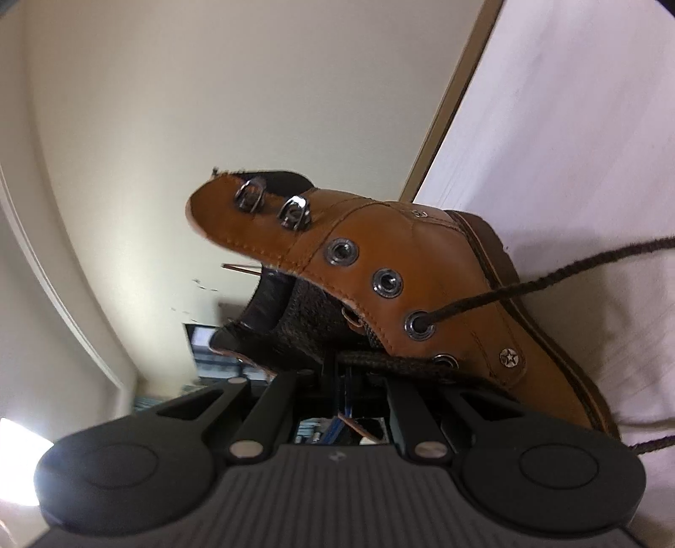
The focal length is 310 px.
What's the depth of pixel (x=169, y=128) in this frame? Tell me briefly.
About 1.29 metres.
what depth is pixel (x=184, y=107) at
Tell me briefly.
1.22 metres.
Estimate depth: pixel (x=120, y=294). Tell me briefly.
It's about 2.28 metres away.
